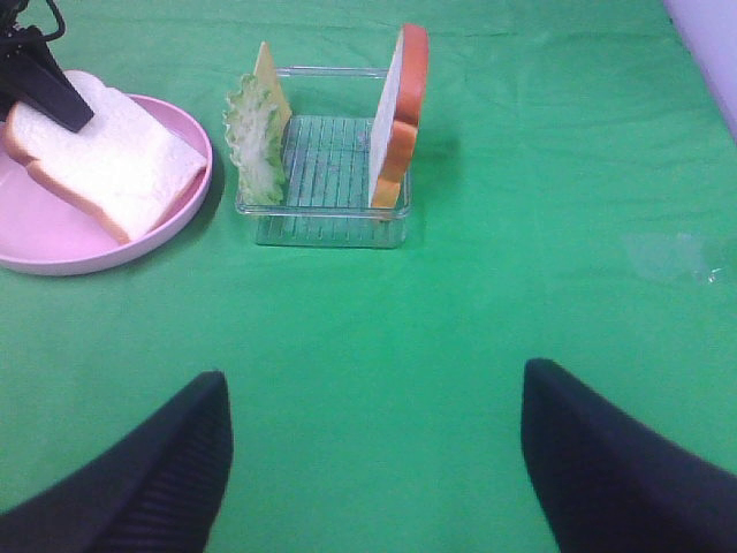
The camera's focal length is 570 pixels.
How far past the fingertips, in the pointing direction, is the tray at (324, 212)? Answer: Close to 0.314m.
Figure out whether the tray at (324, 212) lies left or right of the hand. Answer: Left for the tray at (324, 212).
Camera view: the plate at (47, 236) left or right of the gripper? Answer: The plate? left.
